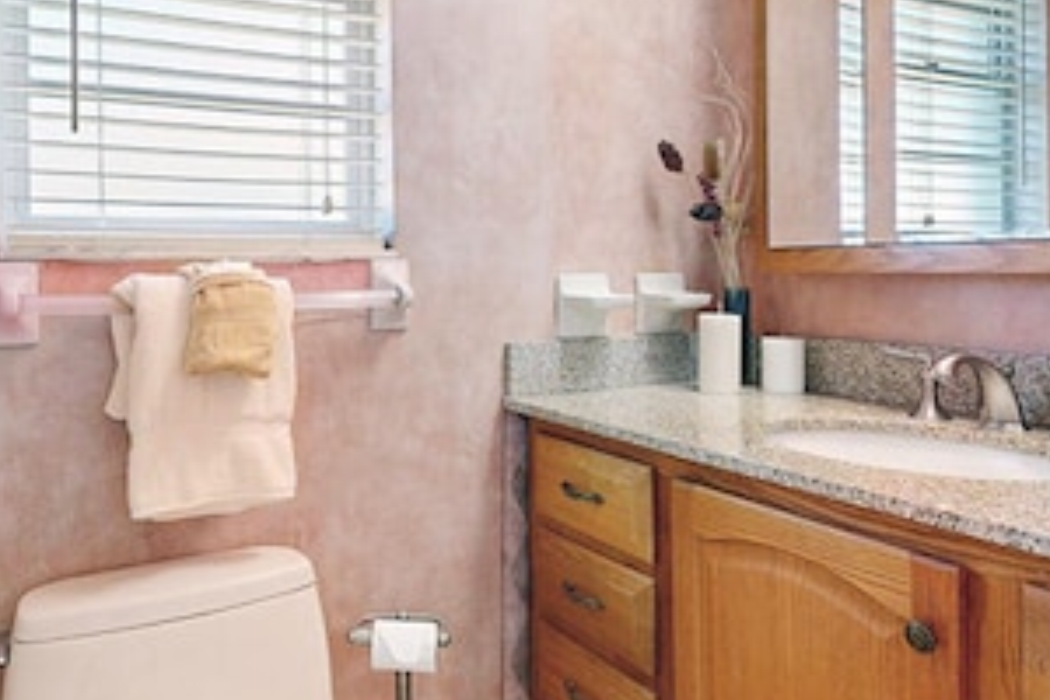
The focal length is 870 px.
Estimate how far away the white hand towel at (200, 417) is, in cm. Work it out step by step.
Edge pixels: (200, 264), (200, 518)
Real size ≈ 39.2 cm
Size in pixels = 518 − 264 = 254 px
Distance = focal length × real size ÷ size in pixels = 870 × 39.2 ÷ 254 = 134.3 cm
